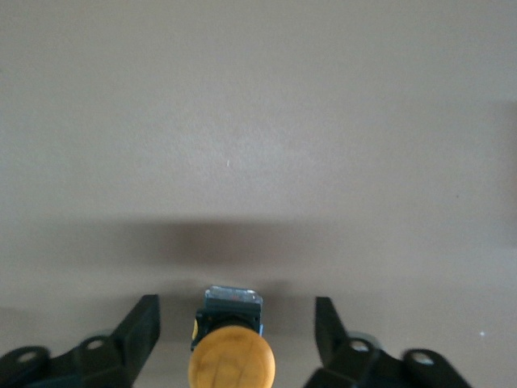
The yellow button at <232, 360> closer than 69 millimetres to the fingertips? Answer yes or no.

Yes

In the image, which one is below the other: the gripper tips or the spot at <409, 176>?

The gripper tips

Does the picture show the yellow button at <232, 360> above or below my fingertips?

Below

